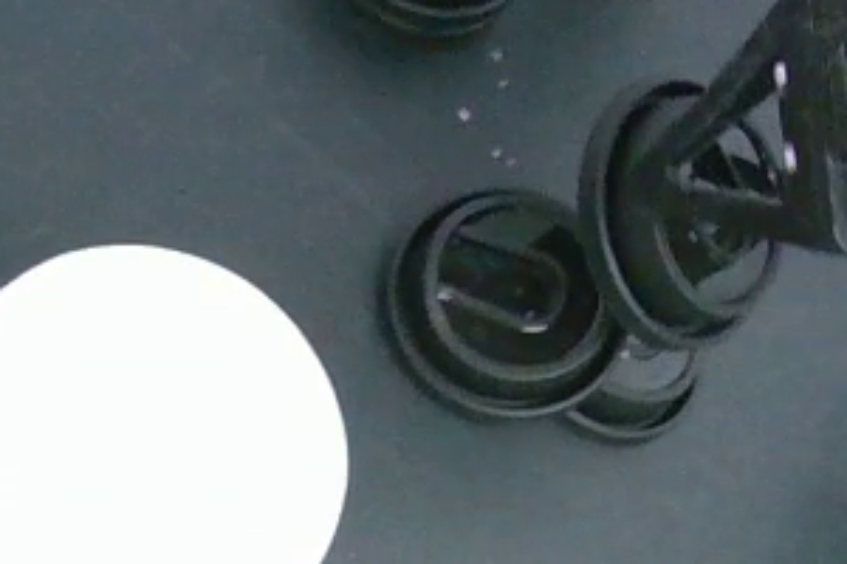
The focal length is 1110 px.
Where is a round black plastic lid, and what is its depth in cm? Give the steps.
Location: (495, 314)
Edges: (455, 205), (535, 416)
Size in pixels = sqrt((535 - 455)^2 + (416 - 205)^2) = 226 px
Real size ≈ 8.0 cm
Distance from the camera = focal length * real size / size in pixels = 1110 * 8.0 / 226 = 39.3 cm
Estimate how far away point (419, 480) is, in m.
0.382
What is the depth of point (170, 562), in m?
0.221
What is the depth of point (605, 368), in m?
0.394
